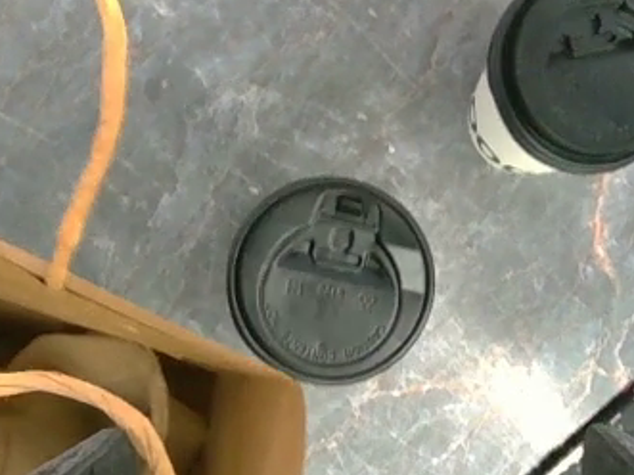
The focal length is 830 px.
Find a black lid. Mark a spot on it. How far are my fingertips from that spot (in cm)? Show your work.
Where the fingertips would meet: at (356, 447), depth ≈ 14.9 cm
Black lid: at (328, 255), depth ≈ 34.8 cm
Forward = object depth - fingertip depth = 34.8 - 14.9 = 19.9 cm
Right of the fingertips ≈ -1.4 cm
Down from the fingertips ≈ -5.5 cm
Total distance = √(forward² + right² + down²) = √(19.9² + (-1.4)² + (-5.5)²) = 20.7 cm
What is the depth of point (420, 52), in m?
0.465
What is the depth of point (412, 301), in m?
0.352
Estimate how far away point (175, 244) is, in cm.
45.5
